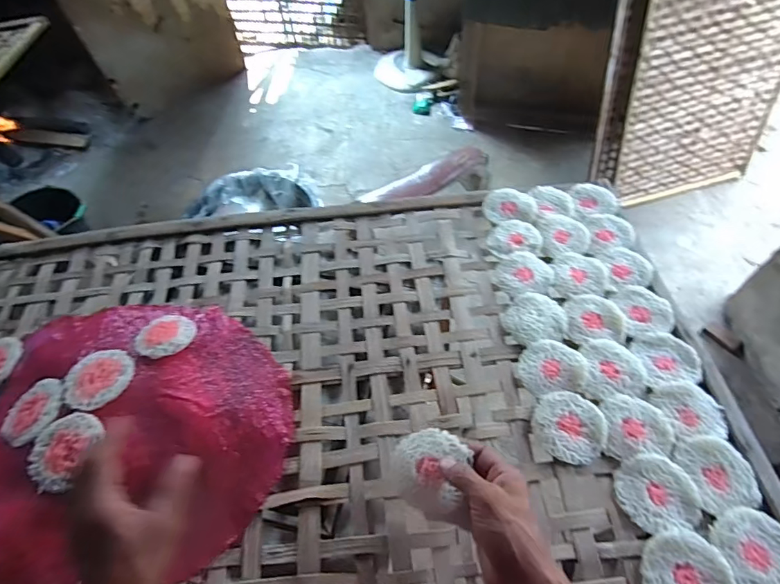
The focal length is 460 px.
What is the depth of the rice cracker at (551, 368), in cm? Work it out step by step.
Edges: (515, 368), (588, 368)
Real span ≈ 8.8 cm
Apparent span = 588 − 515 = 73 px
Depth = focal length × real span / apparent span = 460 × 8.8 / 73 = 55.5 cm
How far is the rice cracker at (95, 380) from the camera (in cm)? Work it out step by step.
Edges: (63, 402), (134, 360)
Real span ≈ 10.1 cm
Apparent span = √((134 − 63)² + (402 − 360)²) = 82 px
Depth = focal length × real span / apparent span = 460 × 10.1 / 82 = 56.7 cm
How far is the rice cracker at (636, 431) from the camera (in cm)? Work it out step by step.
Edges: (606, 439), (675, 438)
Real span ≈ 7.6 cm
Apparent span = √((675 − 606)² + (439 − 438)²) = 69 px
Depth = focal length × real span / apparent span = 460 × 7.6 / 69 = 50.7 cm
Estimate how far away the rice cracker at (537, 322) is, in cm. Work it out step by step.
Edges: (500, 319), (567, 319)
Real span ≈ 8.7 cm
Apparent span = 567 − 500 = 67 px
Depth = focal length × real span / apparent span = 460 × 8.7 / 67 = 59.7 cm
